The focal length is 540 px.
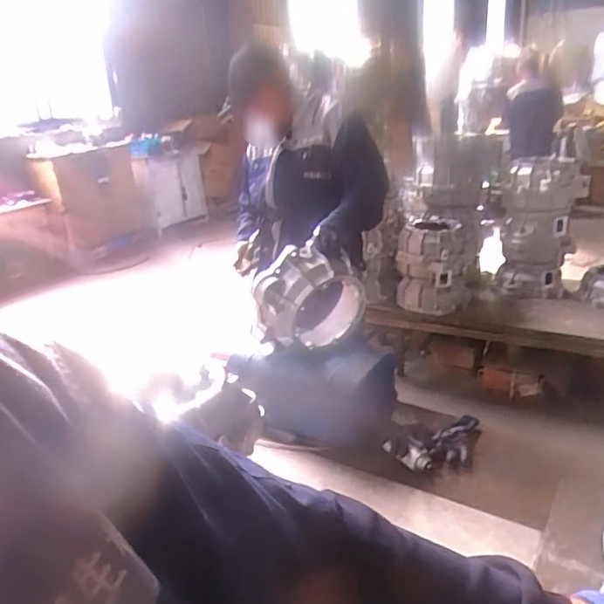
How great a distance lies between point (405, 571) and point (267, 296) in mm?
1141

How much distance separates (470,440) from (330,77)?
117.0cm

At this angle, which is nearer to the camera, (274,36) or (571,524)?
(571,524)

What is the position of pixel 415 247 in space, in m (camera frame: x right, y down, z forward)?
(0.517, -0.249, 2.476)

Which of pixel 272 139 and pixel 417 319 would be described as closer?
pixel 272 139

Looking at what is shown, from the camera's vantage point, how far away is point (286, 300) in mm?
1452

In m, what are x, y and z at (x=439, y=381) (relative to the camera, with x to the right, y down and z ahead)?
(0.705, 0.410, 2.779)

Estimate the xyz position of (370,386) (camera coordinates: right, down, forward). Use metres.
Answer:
(0.197, 0.242, 1.559)

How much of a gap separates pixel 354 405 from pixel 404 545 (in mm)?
1234

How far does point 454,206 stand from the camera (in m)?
2.81

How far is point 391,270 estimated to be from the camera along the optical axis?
8.831ft

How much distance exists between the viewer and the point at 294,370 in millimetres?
1619

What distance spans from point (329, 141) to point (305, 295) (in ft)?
2.10

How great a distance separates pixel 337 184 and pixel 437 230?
2.394 ft

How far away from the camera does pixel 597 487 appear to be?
4.103 ft

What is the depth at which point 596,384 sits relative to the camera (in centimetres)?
239.2

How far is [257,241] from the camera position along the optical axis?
5.995ft

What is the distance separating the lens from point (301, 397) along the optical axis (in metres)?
1.67

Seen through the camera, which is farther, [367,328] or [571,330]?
[367,328]

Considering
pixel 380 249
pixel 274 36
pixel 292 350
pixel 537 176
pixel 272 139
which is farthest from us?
pixel 380 249

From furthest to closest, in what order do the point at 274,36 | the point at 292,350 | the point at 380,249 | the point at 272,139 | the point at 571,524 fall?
the point at 380,249 → the point at 272,139 → the point at 274,36 → the point at 292,350 → the point at 571,524

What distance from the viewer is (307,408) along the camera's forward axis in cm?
167.7

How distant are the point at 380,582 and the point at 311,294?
113.5 cm
